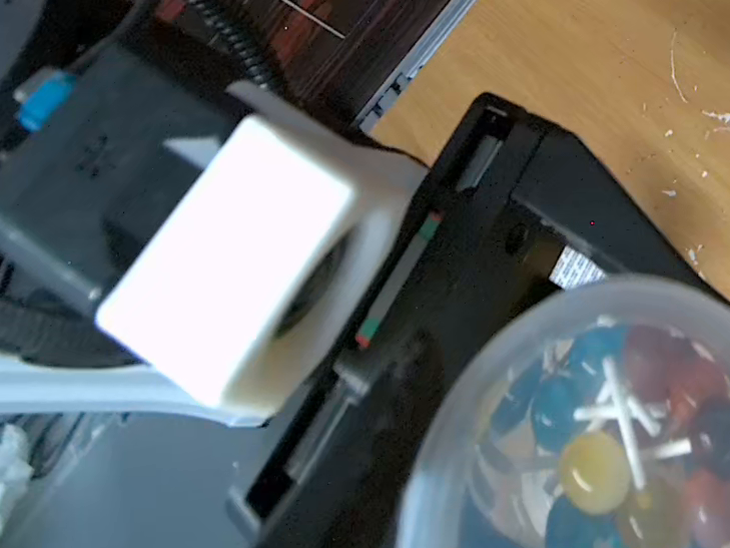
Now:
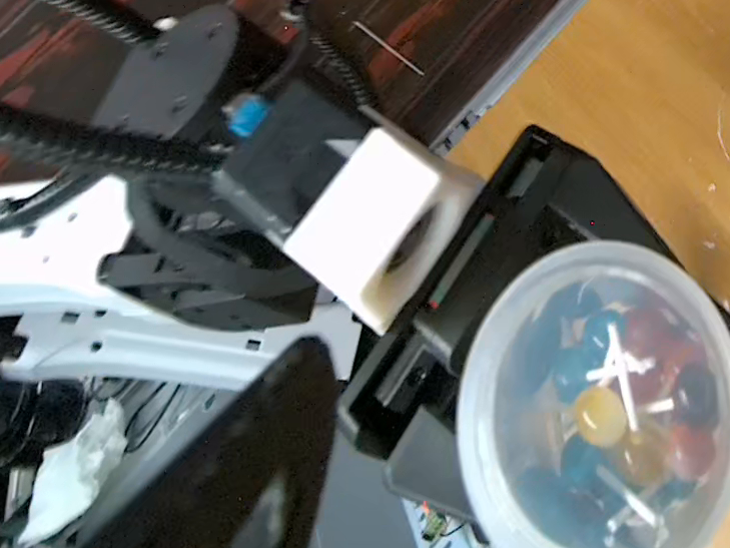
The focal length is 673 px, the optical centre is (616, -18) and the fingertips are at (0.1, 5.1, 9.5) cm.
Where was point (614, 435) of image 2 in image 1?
[614, 496]
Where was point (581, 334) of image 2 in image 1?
[565, 357]
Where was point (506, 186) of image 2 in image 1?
[454, 177]
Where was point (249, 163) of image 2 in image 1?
[30, 186]
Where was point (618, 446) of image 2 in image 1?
[620, 511]
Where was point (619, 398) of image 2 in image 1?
[618, 444]
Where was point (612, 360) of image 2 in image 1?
[607, 395]
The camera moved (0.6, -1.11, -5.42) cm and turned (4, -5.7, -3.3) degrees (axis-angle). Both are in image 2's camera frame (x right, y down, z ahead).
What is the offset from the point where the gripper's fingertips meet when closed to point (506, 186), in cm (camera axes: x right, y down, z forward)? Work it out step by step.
Same point in image 1: (454, 177)
Lens distortion: small, but non-square pixels can throw off triangulation
Depth ≈ 23.2 cm
Right of the camera ≈ -3.8 cm
Down from the camera ≈ 6.6 cm
Offset = (right, down, depth) − fingertips = (-3.8, 6.6, 23.2) − (0.1, 5.1, 9.5) = (-3.9, 1.5, 13.7) cm
Between the fingers? no
